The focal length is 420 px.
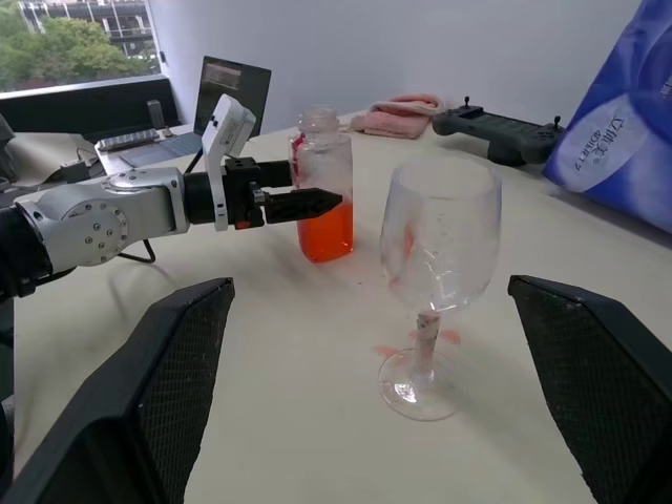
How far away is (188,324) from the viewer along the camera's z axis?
0.08m

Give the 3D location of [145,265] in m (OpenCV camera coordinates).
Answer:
(-0.212, 0.013, 0.477)

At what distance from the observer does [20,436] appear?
30.4 centimetres

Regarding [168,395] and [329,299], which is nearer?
[168,395]

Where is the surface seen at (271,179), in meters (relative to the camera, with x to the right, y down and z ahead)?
(-0.060, -0.078, 0.429)

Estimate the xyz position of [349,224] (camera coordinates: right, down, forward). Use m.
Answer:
(0.023, -0.033, 0.468)

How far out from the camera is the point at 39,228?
31.7cm

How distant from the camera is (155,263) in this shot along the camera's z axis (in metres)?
0.48

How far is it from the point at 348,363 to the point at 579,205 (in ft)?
1.40

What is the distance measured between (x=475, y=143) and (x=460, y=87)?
0.498 feet

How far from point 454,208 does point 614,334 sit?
0.546 ft

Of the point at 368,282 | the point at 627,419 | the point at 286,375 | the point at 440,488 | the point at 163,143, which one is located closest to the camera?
the point at 627,419

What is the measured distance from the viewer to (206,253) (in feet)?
1.62

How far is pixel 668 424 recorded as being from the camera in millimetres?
58

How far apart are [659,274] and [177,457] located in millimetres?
535

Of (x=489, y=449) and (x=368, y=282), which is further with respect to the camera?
(x=368, y=282)

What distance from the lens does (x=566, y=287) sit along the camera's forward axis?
0.286ft

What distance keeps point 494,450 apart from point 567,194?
1.467 feet

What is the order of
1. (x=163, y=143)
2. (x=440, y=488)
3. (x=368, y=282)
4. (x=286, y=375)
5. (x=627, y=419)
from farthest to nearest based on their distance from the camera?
(x=163, y=143)
(x=368, y=282)
(x=286, y=375)
(x=440, y=488)
(x=627, y=419)

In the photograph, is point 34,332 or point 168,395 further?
point 34,332

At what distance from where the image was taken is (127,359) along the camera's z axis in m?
0.07

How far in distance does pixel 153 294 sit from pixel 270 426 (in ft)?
0.69

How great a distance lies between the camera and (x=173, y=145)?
110.6 centimetres
